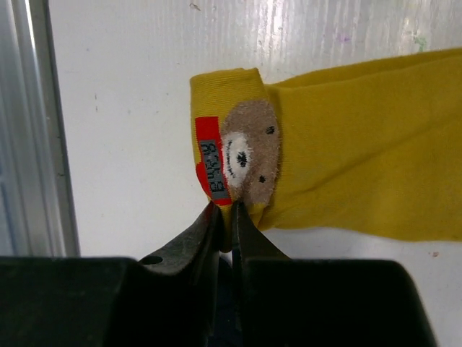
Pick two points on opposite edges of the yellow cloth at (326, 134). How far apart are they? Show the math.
True size ≈ 7.5 cm
Edges: (326, 69), (326, 225)
Size in pixels = 225 − 69 = 156 px
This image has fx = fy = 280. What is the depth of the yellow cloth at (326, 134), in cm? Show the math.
Distance = focal length × true size / size in pixels = 280 × 7.5 / 156 = 13.5 cm
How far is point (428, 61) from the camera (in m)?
0.115
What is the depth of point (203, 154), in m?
0.127
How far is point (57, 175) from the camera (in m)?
0.217
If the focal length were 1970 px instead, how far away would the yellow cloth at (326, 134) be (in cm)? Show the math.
Distance = focal length × true size / size in pixels = 1970 × 7.5 / 156 = 94.7 cm
